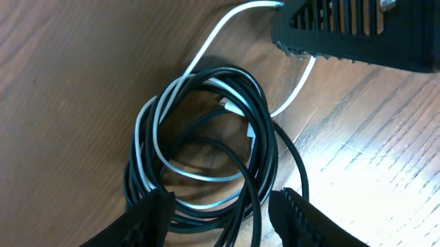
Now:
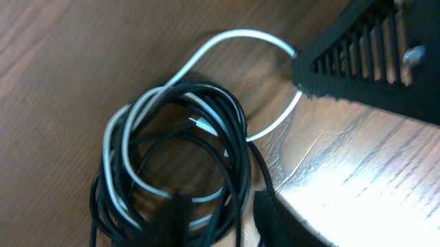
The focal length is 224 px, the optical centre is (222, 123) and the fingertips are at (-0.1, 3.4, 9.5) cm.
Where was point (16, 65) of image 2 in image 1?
[24, 47]
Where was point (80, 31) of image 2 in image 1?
[85, 12]
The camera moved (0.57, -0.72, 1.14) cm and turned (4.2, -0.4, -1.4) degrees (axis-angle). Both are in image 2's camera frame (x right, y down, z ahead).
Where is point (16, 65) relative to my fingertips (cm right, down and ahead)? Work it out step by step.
Match in image 1: (24, 47)
Lens distortion: small
Without the rotation = (24, 47) rotated by (-4.2, 0.4, 1.4) degrees = (33, 61)
Shift in x = 33 - 16 = 17 px
Pixels from centre = 33 - 222 = -189 px
Depth = (focal length * move right - pixels from centre * move ahead) / shift = (224 * 0.57 - (-189) * 1.14) / 17 = (127.68 - (-215.46)) / 17 = 343.14 / 17 = 20.2 cm
Right of the camera ~ -18.8 cm
Down from the camera ~ -5.3 cm
From the fingertips = (right, down, depth) - fingertips = (-18.8, -5.3, 20.2) - (-0.1, 3.4, 9.5) = (-18.7, -8.7, 10.7) cm
Between the fingers? no
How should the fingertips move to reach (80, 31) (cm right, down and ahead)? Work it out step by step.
Match in image 1: (85, 12)
Lens distortion: small
Without the rotation = (85, 12) rotated by (-4.2, 0.4, 1.4) degrees = (94, 29)
Shift in x = 94 - 80 = 14 px
Pixels from centre = 94 - 222 = -128 px
Depth = (focal length * move right - pixels from centre * move ahead) / shift = (224 * 0.57 - (-128) * 1.14) / 14 = (127.68 - (-145.92)) / 14 = 273.6 / 14 = 19.5 cm
Right of the camera ~ -12.5 cm
Down from the camera ~ -8.2 cm
From the fingertips = (right, down, depth) - fingertips = (-12.5, -8.2, 19.5) - (-0.1, 3.4, 9.5) = (-12.4, -11.6, 10.0) cm
Between the fingers? no
